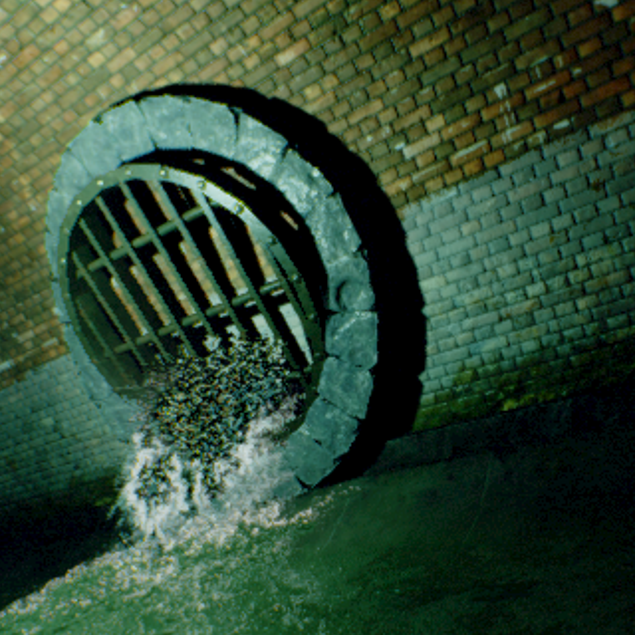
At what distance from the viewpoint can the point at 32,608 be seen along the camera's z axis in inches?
248

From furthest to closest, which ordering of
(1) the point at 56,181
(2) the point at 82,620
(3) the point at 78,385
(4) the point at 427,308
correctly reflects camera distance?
(3) the point at 78,385
(1) the point at 56,181
(2) the point at 82,620
(4) the point at 427,308

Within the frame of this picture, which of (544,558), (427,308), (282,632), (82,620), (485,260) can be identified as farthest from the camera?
(82,620)

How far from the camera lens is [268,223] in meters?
4.83

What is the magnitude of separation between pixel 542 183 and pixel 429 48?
3.80 ft

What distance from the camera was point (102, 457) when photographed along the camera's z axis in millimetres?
7238

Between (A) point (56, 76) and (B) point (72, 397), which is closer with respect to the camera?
(A) point (56, 76)

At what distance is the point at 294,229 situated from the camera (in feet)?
16.3

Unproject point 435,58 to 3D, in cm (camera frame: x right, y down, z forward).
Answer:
(81, -169, 433)

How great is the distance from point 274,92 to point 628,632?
4.24m

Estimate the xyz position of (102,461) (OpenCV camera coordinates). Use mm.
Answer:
(-2238, 1586, 7250)

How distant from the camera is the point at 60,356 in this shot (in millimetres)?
7264

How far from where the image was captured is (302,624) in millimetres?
3860

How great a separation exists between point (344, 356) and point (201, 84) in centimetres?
229

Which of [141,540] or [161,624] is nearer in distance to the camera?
[161,624]

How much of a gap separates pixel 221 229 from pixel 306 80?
124 cm

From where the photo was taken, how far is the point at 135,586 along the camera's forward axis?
5626mm

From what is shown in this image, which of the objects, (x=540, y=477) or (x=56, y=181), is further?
(x=56, y=181)

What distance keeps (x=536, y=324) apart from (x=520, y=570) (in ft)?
5.89

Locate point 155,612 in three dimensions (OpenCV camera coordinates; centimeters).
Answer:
(-117, 221, 482)

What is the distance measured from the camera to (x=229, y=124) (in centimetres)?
499

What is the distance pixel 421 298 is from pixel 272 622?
97.6 inches

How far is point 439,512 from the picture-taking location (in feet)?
13.8
